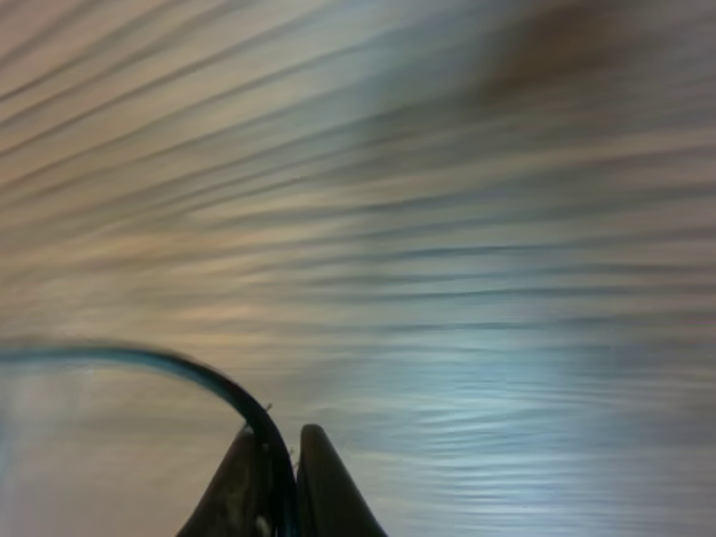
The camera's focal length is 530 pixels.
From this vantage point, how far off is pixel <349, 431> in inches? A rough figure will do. 7 inches.
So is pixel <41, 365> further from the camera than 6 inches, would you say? Yes.
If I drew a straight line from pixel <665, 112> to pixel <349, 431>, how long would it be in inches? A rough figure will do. 5 inches.
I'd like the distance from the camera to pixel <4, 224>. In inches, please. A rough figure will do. 6 inches.
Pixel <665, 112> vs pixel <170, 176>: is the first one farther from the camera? No.
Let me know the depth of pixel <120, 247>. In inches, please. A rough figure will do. 6 inches.
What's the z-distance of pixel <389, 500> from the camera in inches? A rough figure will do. 7 inches.
